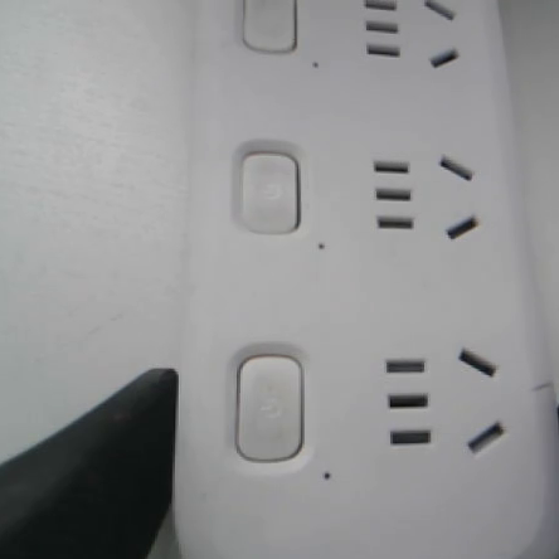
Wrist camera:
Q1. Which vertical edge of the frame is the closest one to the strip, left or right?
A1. Right

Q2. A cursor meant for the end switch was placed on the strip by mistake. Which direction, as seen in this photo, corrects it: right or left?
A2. Left

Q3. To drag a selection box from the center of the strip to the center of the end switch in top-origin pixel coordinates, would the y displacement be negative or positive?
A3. Positive

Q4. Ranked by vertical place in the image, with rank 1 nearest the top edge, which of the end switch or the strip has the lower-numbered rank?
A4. The strip

